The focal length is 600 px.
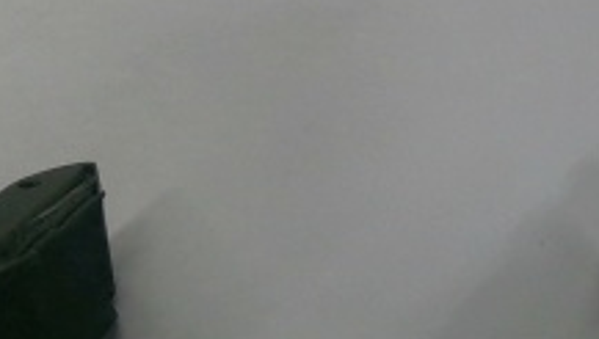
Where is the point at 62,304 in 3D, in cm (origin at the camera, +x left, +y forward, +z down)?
(3.0, 7.7, 1.7)

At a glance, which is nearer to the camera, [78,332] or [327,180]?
[78,332]

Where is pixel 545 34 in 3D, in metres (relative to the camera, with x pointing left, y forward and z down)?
(-0.051, 0.124, -0.028)

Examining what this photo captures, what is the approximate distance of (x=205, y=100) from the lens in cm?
11.8

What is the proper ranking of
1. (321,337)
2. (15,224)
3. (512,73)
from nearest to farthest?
(15,224) < (321,337) < (512,73)

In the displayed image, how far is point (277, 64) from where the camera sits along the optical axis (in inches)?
4.79

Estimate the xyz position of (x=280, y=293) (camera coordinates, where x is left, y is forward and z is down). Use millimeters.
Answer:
(3, 100, 21)

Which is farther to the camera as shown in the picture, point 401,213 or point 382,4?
point 382,4

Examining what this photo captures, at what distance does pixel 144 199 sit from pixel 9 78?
3.9 centimetres

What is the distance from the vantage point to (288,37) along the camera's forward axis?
4.92 inches

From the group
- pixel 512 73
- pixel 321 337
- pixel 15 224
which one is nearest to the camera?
pixel 15 224

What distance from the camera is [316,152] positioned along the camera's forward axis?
0.112 m

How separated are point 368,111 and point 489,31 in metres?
0.033

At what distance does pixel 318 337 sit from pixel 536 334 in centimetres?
3.6

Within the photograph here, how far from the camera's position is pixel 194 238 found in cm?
10.5

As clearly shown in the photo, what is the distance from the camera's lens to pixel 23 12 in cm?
12.9

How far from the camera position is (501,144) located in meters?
0.112

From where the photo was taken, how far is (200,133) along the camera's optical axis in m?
0.115

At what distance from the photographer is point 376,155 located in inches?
4.39

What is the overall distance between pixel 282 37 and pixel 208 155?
0.031 m

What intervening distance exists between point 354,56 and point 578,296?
0.204 ft

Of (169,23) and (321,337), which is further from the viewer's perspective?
(169,23)

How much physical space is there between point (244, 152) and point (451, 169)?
0.038m
